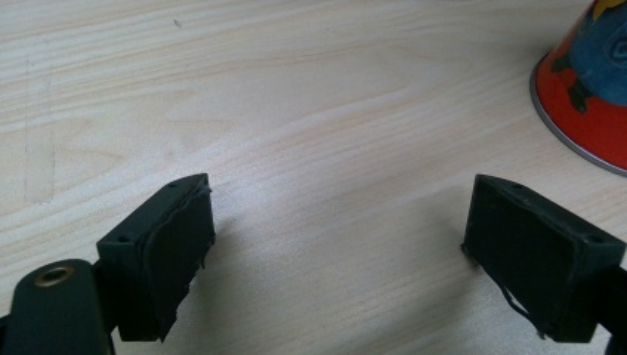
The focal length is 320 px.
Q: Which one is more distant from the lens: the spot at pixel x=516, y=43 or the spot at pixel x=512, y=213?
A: spot at pixel x=516, y=43
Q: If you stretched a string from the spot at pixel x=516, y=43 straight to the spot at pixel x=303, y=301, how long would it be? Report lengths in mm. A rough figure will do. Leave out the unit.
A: 148
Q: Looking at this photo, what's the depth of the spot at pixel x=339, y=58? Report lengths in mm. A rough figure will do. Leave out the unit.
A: 142
